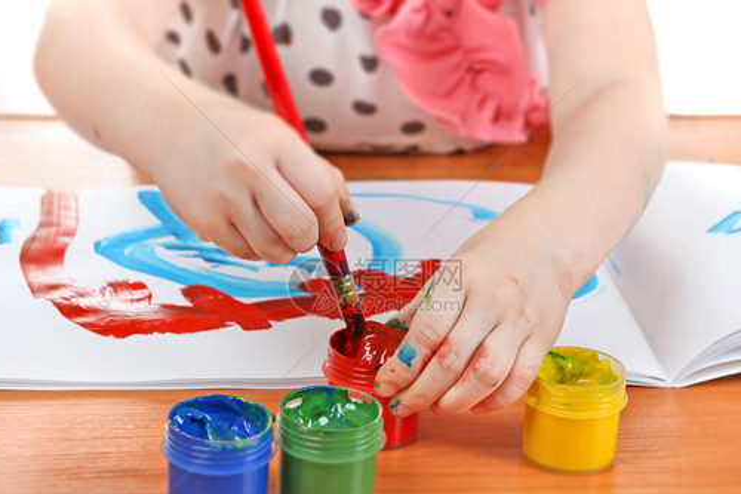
Next: depth of pixel column 218, row 122 minus depth of the green paint jar at column 329, row 451. (Unit: cm) Roughly 8.9 cm
Where along the depth axis is the red paint jar at column 366, row 383, counting from the camera, in cm? Roughly 47.8 cm
Who's farther from the camera here, pixel column 371, row 336 or the paint jar at column 218, row 462? Pixel column 371, row 336
please estimate depth for the yellow paint jar at column 574, row 411
(Unit: cm) Roughly 46.1 cm
Depth estimate for pixel column 540, row 441, please. (Unit: cm) Roughly 46.8 cm
